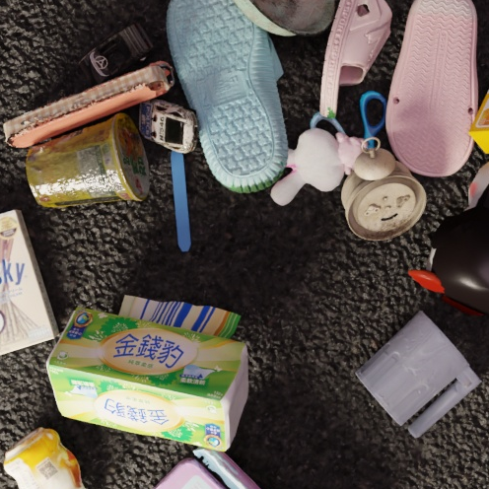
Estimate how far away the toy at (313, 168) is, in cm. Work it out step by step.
Edges: (321, 128), (282, 206)
Physical size ≈ 10.0 cm
Apparent size = √((321 − 282)² + (206 − 128)²) = 87 px
Focal length ≈ 900 px
Depth = focal length × physical size ÷ apparent size = 900 × 10.0 ÷ 87 = 103.4 cm
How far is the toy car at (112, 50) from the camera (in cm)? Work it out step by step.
Edges: (87, 74), (148, 35)
Physical size ≈ 8.0 cm
Apparent size = √((148 − 87)² + (74 − 35)²) = 72 px
Depth = focal length × physical size ÷ apparent size = 900 × 8.0 ÷ 72 = 100.0 cm
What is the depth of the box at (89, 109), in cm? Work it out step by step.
Edges: (4, 138), (173, 73)
Physical size ≈ 19.6 cm
Apparent size = √((173 − 4)² + (138 − 73)²) = 181 px
Depth = focal length × physical size ÷ apparent size = 900 × 19.6 ÷ 181 = 97.5 cm
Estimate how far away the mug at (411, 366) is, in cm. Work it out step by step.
Edges: (382, 407), (454, 344)
Physical size ≈ 10.9 cm
Apparent size = √((454 − 382)² + (407 − 344)²) = 96 px
Depth = focal length × physical size ÷ apparent size = 900 × 10.9 ÷ 96 = 102.2 cm
